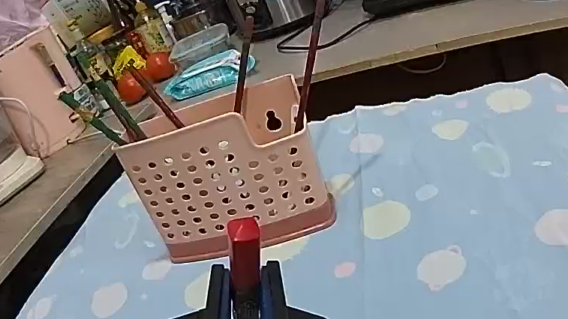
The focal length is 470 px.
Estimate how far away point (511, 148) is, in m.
0.437
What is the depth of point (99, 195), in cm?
78.5
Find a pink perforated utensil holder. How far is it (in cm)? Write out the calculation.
Pixel: (207, 173)
Edge pixels: (142, 202), (313, 148)
Size in pixels = sqrt((313 - 142)^2 + (202 - 148)^2) = 179 px
Real size: about 18.2 cm
Depth = focal length * real size / size in pixels = 470 * 18.2 / 179 = 47.8 cm
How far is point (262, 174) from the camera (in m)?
0.438
